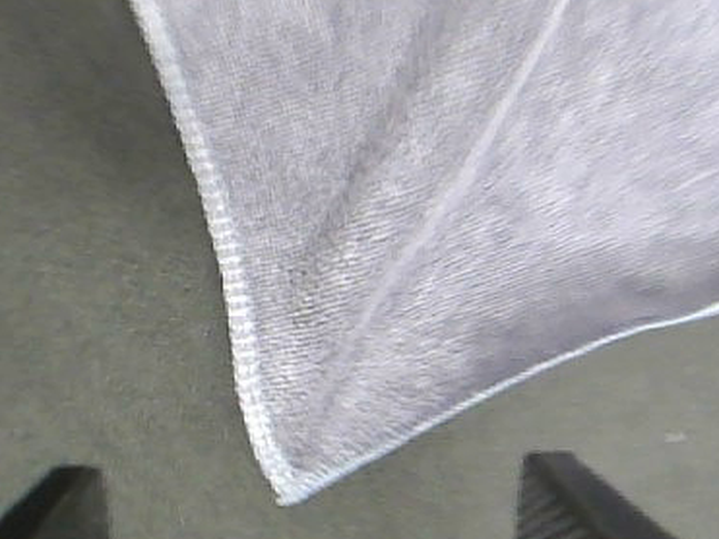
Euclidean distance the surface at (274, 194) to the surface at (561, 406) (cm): 9.8
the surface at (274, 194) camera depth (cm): 23.4
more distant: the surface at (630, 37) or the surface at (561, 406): surface at (561, 406)
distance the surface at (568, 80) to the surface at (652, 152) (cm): 2.9
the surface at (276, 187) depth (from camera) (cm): 23.3
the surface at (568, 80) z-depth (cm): 23.0
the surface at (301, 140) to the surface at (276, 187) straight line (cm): 1.3
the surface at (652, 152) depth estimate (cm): 23.9
